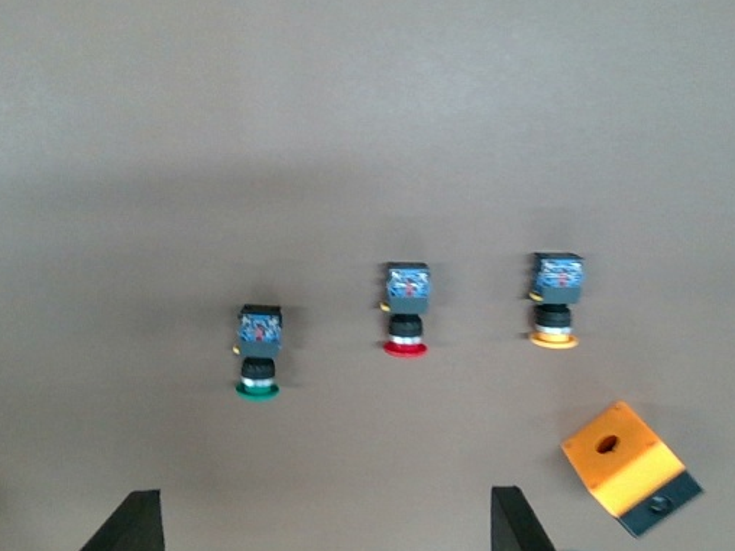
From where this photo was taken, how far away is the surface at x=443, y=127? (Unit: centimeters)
45.3 centimeters, roughly.
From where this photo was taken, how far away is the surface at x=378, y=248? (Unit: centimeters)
47.7 centimeters, roughly.
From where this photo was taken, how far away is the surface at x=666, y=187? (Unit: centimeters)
46.6 centimeters, roughly.
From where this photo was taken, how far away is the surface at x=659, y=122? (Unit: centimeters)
45.3 centimeters, roughly.
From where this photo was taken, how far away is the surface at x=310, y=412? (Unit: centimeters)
51.7 centimeters, roughly.
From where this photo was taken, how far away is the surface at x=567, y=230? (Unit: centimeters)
47.5 centimeters, roughly.
